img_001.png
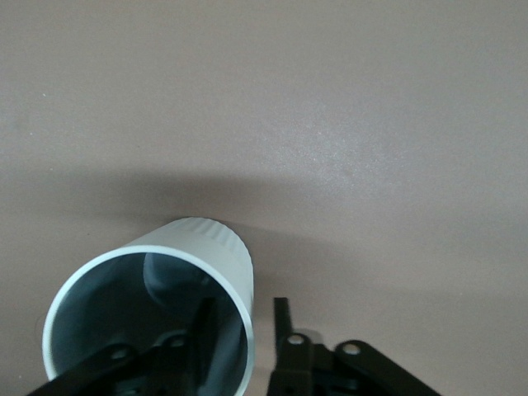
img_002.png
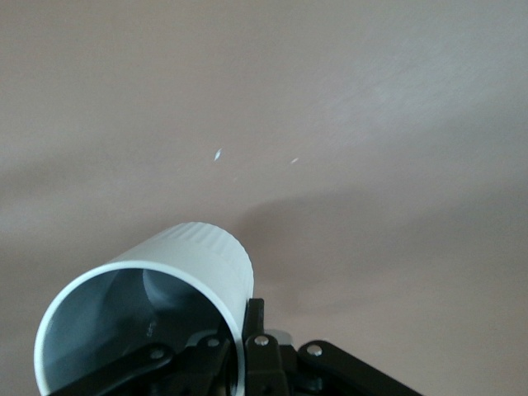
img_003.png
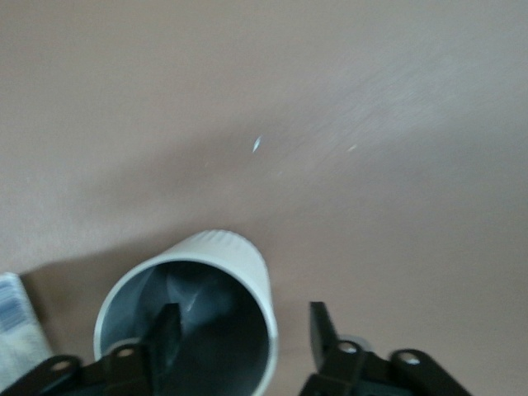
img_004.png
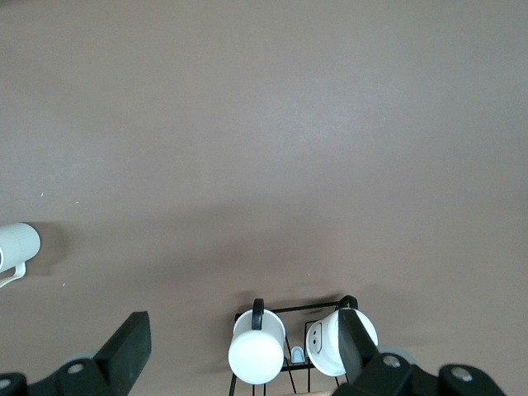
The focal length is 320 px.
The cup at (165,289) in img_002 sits 19 cm from the camera.
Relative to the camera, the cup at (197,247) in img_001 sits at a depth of 14 cm.
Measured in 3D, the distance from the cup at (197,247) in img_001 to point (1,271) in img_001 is 16 cm.
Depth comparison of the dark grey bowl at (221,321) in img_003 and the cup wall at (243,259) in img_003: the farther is the dark grey bowl.
